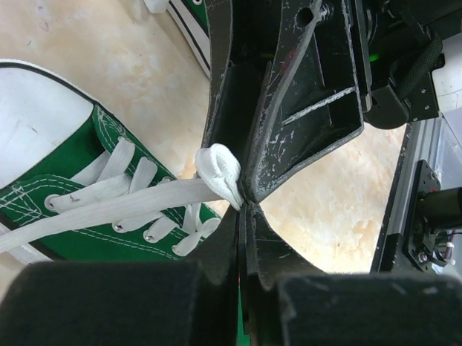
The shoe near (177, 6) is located 21 cm from the end effector's fingertips.
